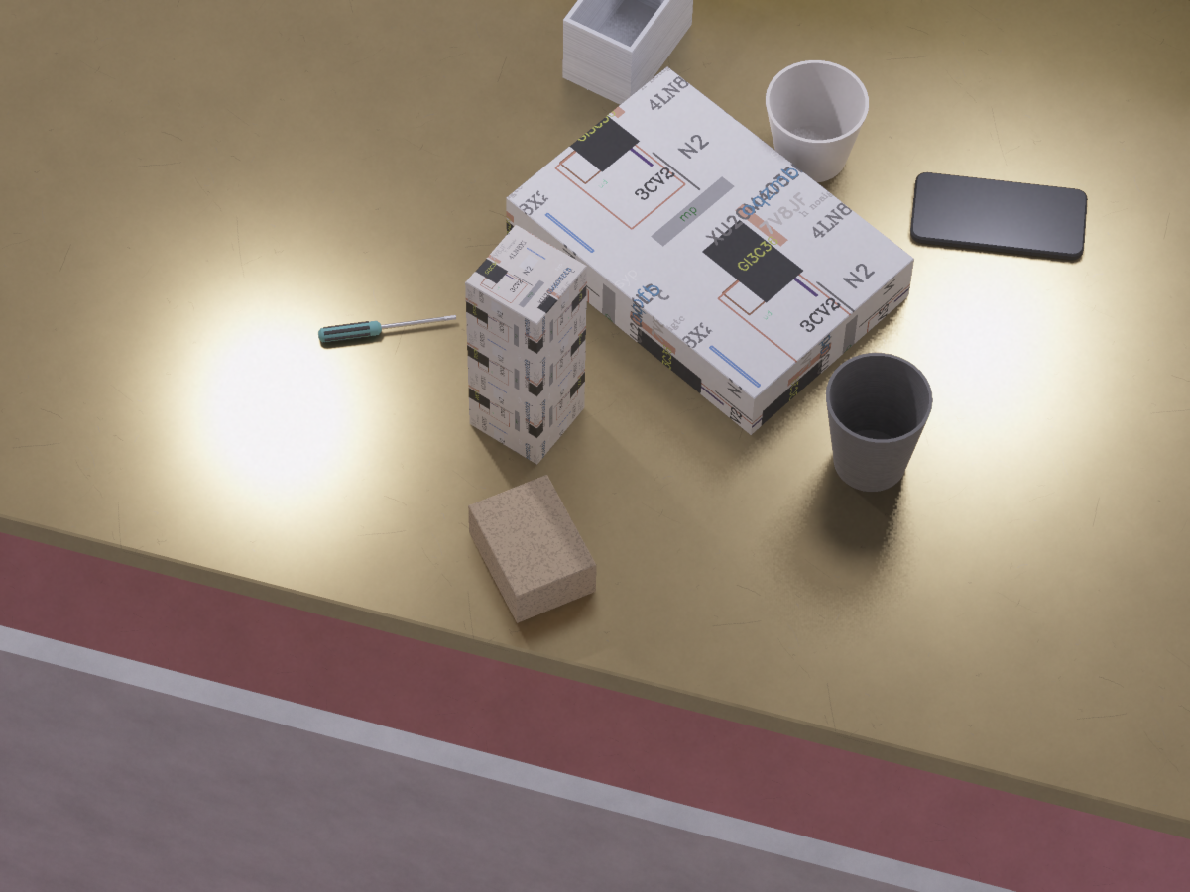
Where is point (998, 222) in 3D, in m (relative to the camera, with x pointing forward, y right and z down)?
(3.169, 0.351, -0.195)

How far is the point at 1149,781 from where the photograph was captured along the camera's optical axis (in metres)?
2.894

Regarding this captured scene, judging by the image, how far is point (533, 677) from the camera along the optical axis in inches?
156.27

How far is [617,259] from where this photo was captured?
308.3 centimetres

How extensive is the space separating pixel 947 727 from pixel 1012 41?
27.70 inches

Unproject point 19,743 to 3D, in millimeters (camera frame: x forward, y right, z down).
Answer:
(2918, -461, 239)

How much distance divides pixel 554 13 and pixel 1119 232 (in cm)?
54.8

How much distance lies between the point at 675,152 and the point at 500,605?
0.446 metres

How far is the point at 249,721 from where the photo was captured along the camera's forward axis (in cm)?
276.3

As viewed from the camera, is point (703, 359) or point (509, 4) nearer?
point (703, 359)

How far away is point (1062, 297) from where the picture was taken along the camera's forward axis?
3138 mm

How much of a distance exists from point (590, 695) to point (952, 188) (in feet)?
3.185

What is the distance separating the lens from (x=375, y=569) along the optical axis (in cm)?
298.7

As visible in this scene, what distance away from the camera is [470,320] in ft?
9.595

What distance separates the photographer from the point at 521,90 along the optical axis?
10.657ft

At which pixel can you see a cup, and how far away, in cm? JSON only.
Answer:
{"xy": [816, 116], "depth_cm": 321.8}

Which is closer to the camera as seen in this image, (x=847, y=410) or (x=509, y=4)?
(x=847, y=410)
